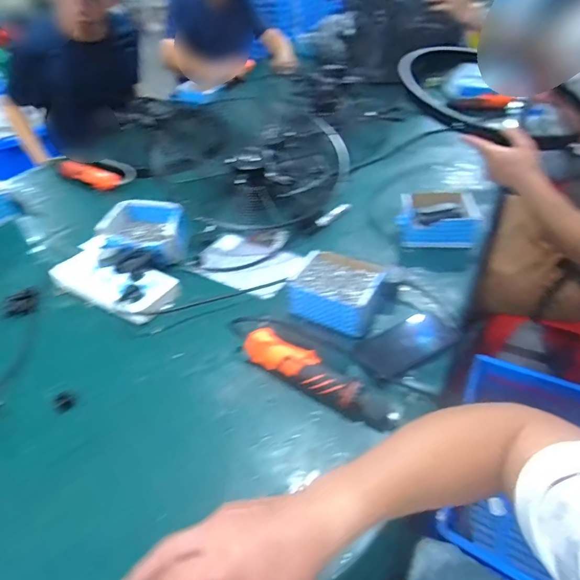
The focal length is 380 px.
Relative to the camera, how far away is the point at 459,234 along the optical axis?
0.794m

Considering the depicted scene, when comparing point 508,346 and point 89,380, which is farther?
point 508,346

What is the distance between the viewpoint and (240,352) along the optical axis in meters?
0.622

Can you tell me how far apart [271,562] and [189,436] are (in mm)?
344

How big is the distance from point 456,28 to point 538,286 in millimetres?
1154

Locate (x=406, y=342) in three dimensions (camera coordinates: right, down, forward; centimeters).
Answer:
(19.2, 8.7, 62.9)

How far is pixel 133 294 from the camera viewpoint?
673 millimetres

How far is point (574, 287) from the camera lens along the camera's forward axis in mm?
999

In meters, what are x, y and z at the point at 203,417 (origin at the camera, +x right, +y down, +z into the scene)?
(-0.132, 0.194, 0.581)

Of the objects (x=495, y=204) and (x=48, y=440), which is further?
(x=495, y=204)

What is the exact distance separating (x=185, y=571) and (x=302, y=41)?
8.358 ft

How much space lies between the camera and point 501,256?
3.739 ft

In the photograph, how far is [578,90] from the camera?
1.515 meters

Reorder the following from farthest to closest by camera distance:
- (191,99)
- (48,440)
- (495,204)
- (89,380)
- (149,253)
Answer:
1. (191,99)
2. (495,204)
3. (149,253)
4. (89,380)
5. (48,440)

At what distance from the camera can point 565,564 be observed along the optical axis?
0.254m

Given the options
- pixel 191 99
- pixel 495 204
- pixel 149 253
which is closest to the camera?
pixel 149 253

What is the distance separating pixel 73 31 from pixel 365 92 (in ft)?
3.327

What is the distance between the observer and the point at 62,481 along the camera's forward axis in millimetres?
501

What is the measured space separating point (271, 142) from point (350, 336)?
0.697m

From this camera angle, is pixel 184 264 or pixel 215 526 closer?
pixel 215 526

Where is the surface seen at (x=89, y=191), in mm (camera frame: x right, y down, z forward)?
(-581, -286, 1108)

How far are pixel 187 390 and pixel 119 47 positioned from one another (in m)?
1.382

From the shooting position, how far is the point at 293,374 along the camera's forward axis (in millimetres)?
550
